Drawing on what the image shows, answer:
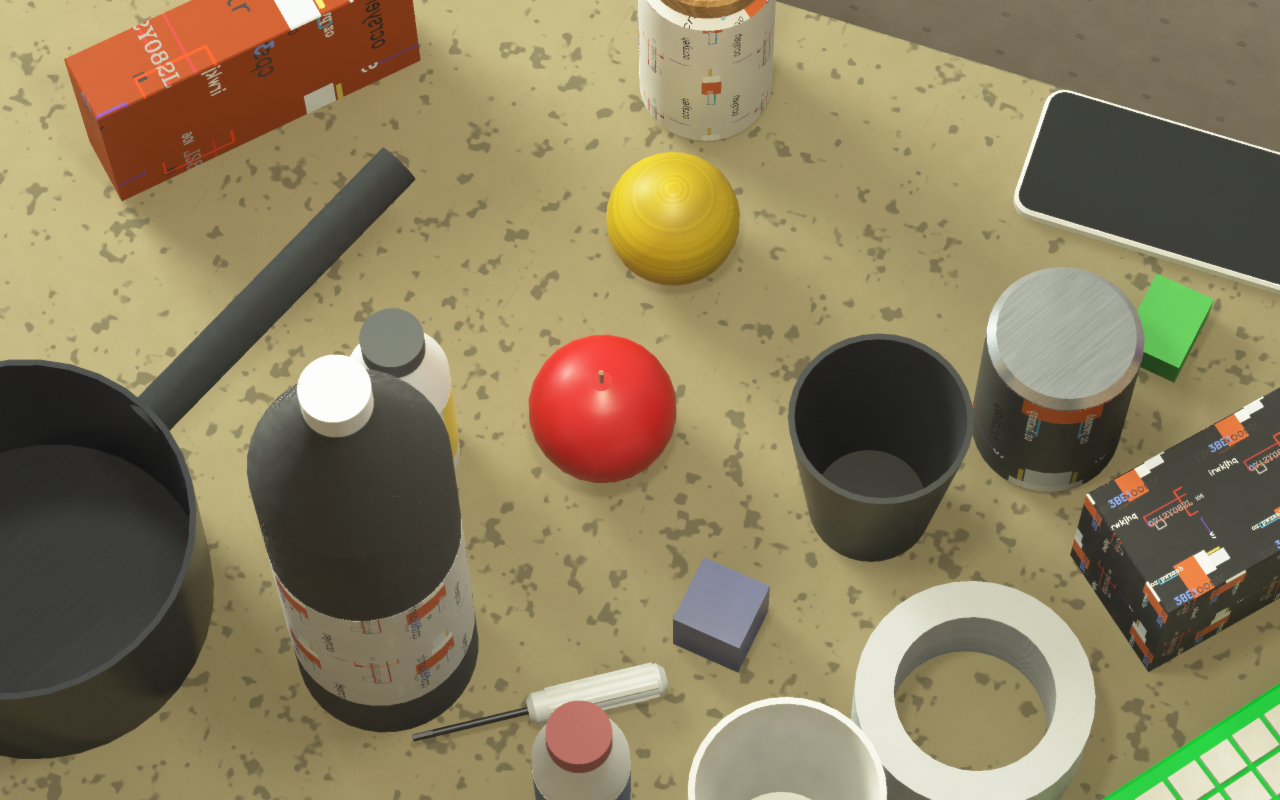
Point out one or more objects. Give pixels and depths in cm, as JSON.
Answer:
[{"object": "ball", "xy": [673, 218], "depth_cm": 183.0}]

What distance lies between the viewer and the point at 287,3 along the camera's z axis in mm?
1849

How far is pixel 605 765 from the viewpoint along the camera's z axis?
1.681 m

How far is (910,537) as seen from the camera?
1.799 metres

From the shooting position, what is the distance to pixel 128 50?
1.840 meters

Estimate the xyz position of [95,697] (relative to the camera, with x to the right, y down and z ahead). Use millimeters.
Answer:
(-252, 138, 1729)

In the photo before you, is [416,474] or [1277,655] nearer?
[416,474]

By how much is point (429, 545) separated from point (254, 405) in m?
0.279

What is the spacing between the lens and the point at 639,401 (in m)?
1.793

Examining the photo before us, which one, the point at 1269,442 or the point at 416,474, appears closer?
the point at 416,474

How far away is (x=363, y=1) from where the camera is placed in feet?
6.088

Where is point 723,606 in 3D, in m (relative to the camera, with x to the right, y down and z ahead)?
(0.040, 0.098, 1.779)

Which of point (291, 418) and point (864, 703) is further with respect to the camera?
point (864, 703)

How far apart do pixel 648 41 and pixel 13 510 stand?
38.9 centimetres

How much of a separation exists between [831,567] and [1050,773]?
0.532ft

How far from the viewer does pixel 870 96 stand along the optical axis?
192.7 cm

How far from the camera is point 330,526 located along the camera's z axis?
1569 mm

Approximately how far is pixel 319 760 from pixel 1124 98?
0.912m
